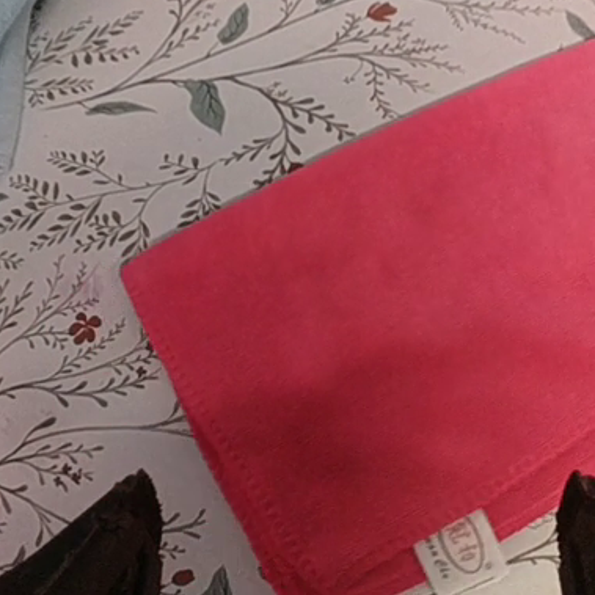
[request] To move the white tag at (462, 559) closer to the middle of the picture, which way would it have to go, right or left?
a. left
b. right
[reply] a
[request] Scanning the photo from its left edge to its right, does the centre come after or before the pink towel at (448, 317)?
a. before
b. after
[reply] a
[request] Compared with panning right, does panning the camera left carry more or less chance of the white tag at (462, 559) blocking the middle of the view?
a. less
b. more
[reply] a
